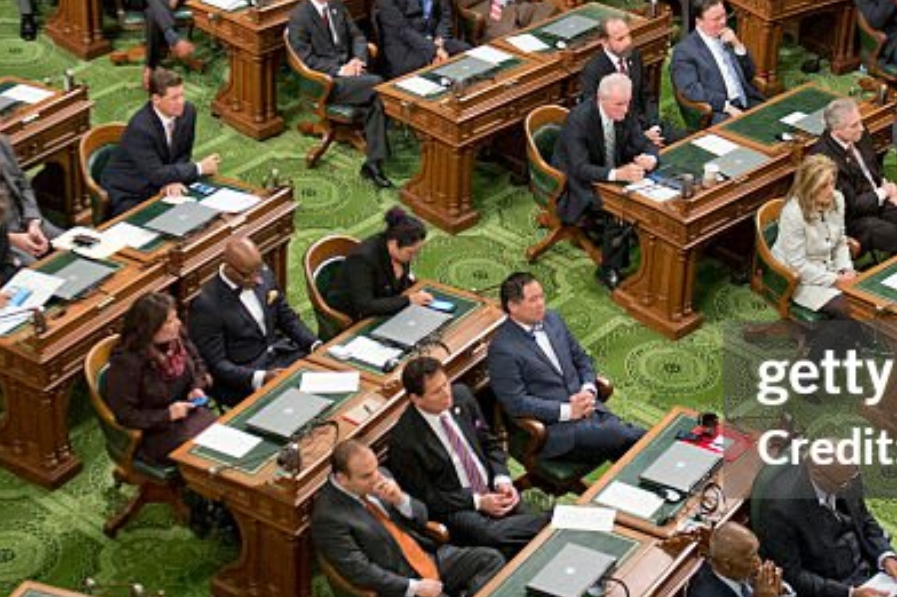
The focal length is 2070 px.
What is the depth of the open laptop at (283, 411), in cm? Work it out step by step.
Edge pixels: (243, 425), (334, 401)
Actual size ≈ 32.8 cm
Size in pixels = √((334 - 243)² + (425 - 401)²) = 94 px
Distance from the camera = focal length · actual size / size in pixels = 2070 · 32.8 / 94 = 722.3 cm
